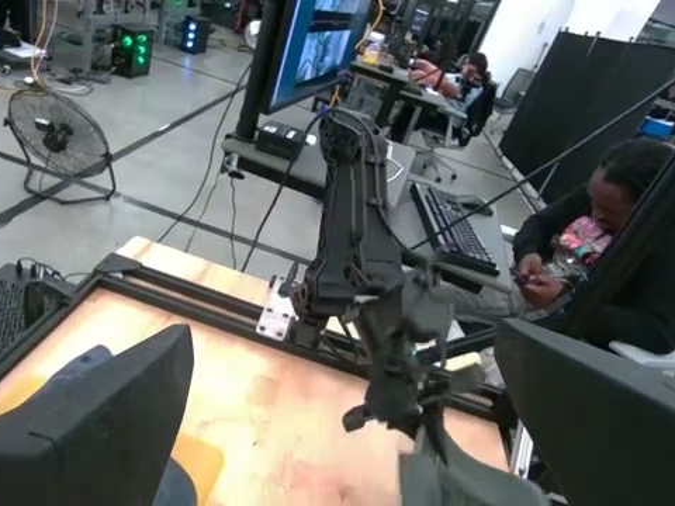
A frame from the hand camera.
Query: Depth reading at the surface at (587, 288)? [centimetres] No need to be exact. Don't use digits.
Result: Sixty-seven centimetres
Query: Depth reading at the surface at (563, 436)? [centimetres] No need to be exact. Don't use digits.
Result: Nine centimetres
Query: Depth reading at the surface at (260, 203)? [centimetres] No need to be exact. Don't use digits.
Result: Three hundred thirty-four centimetres
